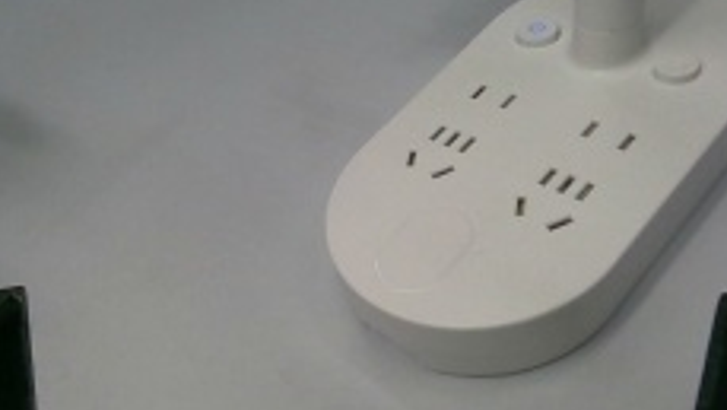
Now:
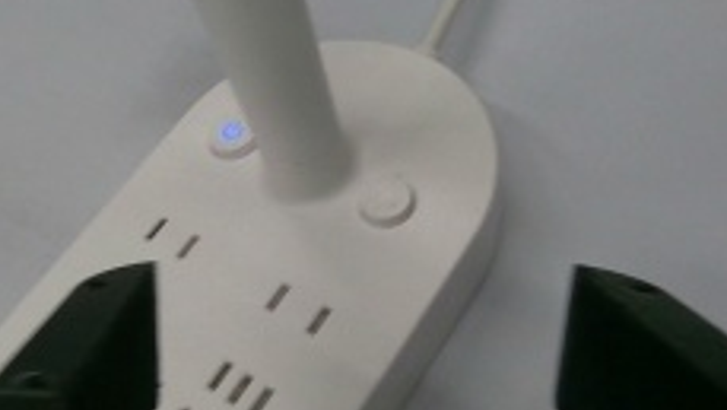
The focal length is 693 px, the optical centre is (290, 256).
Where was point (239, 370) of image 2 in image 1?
[563, 173]
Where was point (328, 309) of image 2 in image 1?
[634, 135]
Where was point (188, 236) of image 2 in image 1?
[507, 95]
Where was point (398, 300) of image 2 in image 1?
[694, 128]
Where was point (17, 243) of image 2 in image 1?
[328, 128]
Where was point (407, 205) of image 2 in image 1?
[696, 68]
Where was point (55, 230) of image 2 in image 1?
[360, 119]
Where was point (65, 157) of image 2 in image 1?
[362, 72]
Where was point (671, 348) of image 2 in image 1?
on the gripper
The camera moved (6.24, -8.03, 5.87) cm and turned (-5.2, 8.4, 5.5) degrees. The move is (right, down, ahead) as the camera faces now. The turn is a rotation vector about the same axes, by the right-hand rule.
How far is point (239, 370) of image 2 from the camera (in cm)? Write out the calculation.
Match in image 1: (563, 173)
Lens distortion: small
Corrected for the turn = (563, 173) rotated by (5.2, -8.4, -5.5) degrees = (443, 93)
Disparity in y = 93 − 370 = -277 px
Pixels from centre = 93 − 256 = -163 px
Depth = (focal length × move down − pixels from centre × move ahead) ÷ disparity = (693 × (-8.03) − (-163) × 5.87) ÷ (-277) = (-5564.79 − (-956.81)) ÷ (-277) = -4607.98 ÷ (-277) = 16.6 cm
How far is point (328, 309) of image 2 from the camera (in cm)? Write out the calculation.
Match in image 1: (634, 135)
Lens distortion: small
Corrected for the turn = (634, 135) rotated by (5.2, -8.4, -5.5) degrees = (506, 51)
Disparity in y = 51 − 309 = -258 px
Pixels from centre = 51 − 256 = -205 px
Depth = (focal length × move down − pixels from centre × move ahead) ÷ disparity = (693 × (-8.03) − (-205) × 5.87) ÷ (-258) = (-5564.79 − (-1203.35)) ÷ (-258) = -4361.44 ÷ (-258) = 16.9 cm
